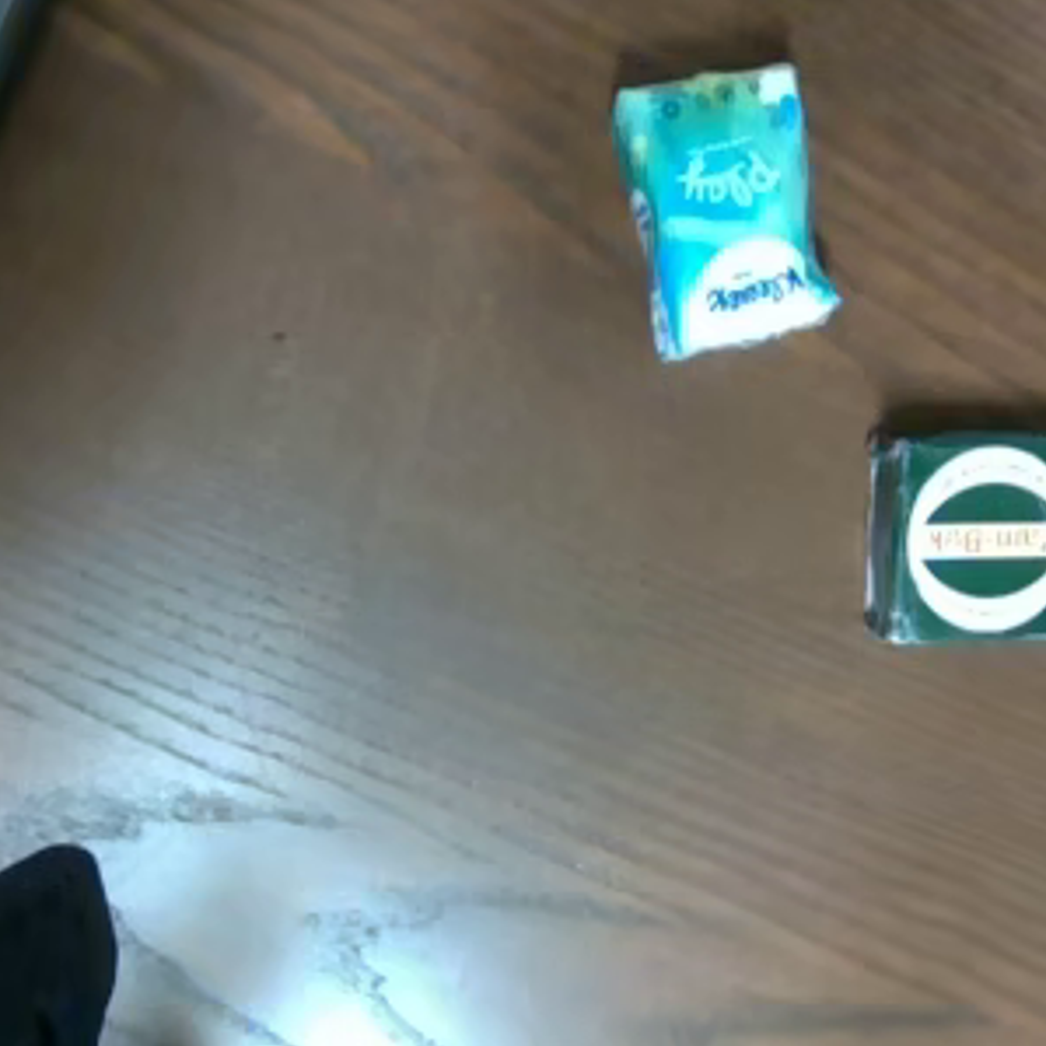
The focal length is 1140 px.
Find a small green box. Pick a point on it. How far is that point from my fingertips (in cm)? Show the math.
Where the fingertips would meet: pixel (635, 918), depth ~ 9.5 cm
Small green box: pixel (977, 495), depth ~ 34.2 cm
Ahead = object depth - fingertip depth = 34.2 - 9.5 = 24.7 cm
Right of the fingertips ~ 10.0 cm
Down from the fingertips ~ -4.0 cm
Straight-line distance = sqrt(ahead**2 + right**2 + down**2) = sqrt(24.7**2 + 10.0**2 + (-4.0)**2) = 26.9 cm
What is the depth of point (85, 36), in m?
0.315
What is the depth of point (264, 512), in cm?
33.1
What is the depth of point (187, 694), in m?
0.331
